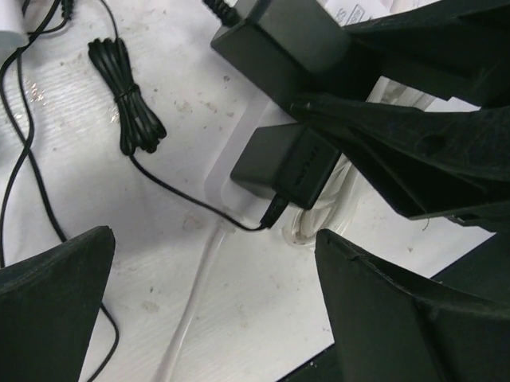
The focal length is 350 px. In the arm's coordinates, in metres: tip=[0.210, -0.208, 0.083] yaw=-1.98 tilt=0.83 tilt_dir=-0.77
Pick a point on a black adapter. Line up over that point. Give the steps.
Black adapter: pixel (287, 45)
Going straight down, the gripper lands at: (175, 208)
Error right in the picture ~ 0.033 m
Error up in the picture ~ 0.081 m
Picture right, in the arm's axes = (cos(yaw), sin(yaw)) = (cos(-1.98), sin(-1.98)) = (-0.398, -0.917)
Picture up, in the arm's axes = (-sin(yaw), cos(yaw)) = (0.917, -0.398)
Move = error right * picture right + error up * picture up = 0.033 * (-0.398, -0.917) + 0.081 * (0.917, -0.398) = (0.061, -0.062) m
New position = tip + move = (0.210, -0.208) + (0.061, -0.062) = (0.271, -0.270) m
Distance to move = sqrt(0.061**2 + (-0.062)**2) = 0.087 m
Lined up before moving (within 0.02 m)? 0.087 >= 0.02, so no
